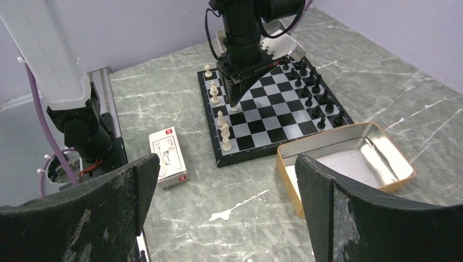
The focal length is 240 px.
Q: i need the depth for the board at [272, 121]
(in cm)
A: 48 centimetres
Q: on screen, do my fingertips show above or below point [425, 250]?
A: above
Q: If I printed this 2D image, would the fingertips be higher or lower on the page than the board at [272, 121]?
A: lower
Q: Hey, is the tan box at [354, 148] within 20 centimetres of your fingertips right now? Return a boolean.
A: false
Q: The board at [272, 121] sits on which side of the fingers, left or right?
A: right
